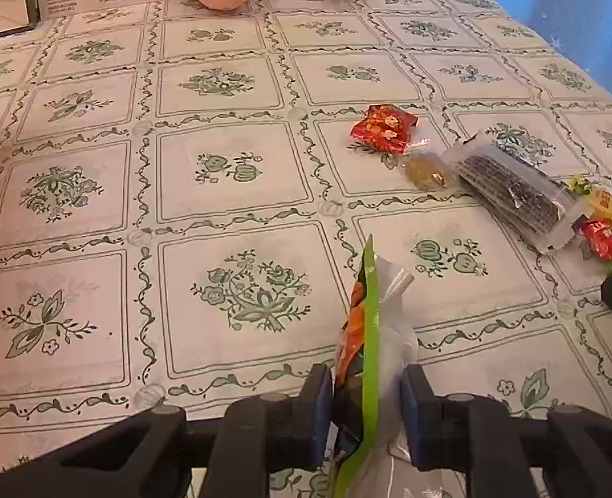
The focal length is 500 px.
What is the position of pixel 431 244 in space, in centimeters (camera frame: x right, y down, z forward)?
(6.5, -0.2, 25.2)

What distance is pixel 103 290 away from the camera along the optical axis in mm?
223

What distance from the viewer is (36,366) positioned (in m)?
0.19

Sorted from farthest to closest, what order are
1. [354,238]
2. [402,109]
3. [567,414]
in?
[402,109]
[354,238]
[567,414]

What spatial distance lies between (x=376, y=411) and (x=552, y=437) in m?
0.06

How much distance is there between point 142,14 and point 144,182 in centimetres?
25.3

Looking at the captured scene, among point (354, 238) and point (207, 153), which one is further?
point (207, 153)

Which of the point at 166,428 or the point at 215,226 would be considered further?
the point at 215,226

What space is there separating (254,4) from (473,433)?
459 mm

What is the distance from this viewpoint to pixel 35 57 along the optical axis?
1.209 feet

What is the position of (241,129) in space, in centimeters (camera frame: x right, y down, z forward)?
(-4.2, -7.5, 30.5)

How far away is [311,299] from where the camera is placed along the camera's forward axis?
227 millimetres

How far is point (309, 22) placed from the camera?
16.41 inches

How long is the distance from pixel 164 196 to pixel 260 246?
65mm

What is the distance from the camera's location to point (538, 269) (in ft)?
0.81

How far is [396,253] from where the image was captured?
24.6cm

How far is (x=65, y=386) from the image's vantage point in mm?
190

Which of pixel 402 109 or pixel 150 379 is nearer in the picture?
pixel 150 379

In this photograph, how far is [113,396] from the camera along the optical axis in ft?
0.62

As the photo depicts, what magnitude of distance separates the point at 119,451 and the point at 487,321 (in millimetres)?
184

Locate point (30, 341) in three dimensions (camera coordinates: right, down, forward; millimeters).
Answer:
(-129, 41, 201)

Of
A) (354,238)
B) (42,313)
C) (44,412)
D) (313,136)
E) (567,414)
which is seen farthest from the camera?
(313,136)

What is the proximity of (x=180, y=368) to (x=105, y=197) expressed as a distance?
0.383 ft
